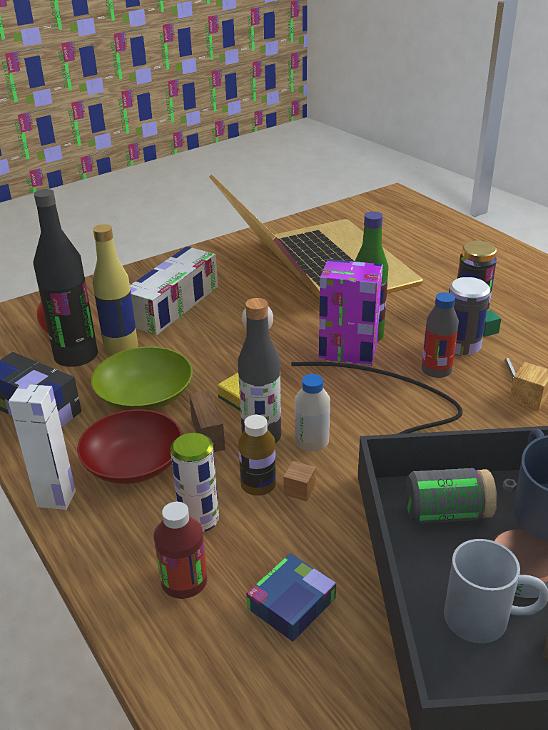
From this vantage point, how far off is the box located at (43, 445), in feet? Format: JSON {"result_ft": 3.3}
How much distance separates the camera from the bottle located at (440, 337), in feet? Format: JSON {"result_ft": 4.2}
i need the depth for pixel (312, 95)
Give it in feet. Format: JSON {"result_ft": 15.5}
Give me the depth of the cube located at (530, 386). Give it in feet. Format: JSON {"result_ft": 4.0}
